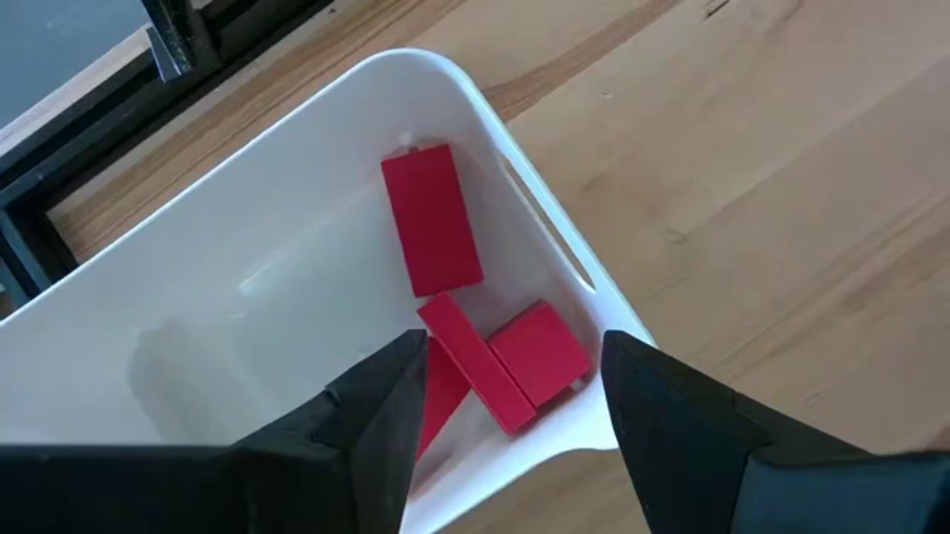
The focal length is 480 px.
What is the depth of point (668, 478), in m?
0.08
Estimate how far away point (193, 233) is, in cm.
17.0
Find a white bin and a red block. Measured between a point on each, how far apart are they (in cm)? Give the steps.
White bin: pixel (210, 321), depth ≈ 22.5 cm
Red block: pixel (426, 202), depth ≈ 20.6 cm
Gap across the image ≈ 11.7 cm
Depth gap = 22.5 - 20.6 = 1.9 cm
Distance = √(gap across the image² + depth gap²) = √(11.7² + 1.9²) = 11.9 cm
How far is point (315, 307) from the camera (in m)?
0.23
